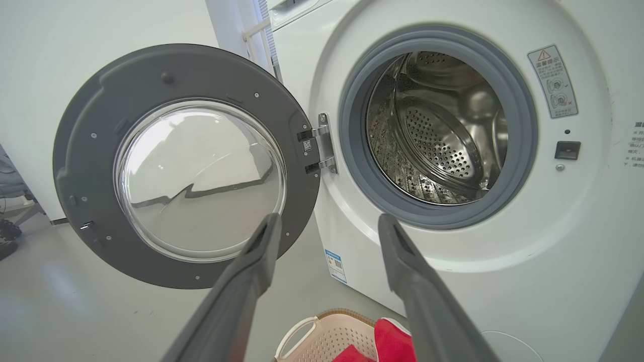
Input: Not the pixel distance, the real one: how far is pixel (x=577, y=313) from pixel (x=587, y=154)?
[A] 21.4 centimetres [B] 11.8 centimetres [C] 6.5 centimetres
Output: A
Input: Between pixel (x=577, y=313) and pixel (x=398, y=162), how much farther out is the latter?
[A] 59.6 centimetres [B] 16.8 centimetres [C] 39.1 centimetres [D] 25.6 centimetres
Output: C
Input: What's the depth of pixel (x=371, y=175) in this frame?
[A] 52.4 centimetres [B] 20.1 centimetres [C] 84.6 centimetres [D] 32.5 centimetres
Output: A
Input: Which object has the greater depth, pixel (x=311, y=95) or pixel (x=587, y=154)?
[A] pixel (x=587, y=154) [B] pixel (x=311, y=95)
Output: B
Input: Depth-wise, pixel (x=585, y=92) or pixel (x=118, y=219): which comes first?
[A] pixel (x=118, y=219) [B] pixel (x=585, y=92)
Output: B
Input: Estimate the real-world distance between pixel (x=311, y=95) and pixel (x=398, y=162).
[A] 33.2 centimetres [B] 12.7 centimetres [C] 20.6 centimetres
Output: A
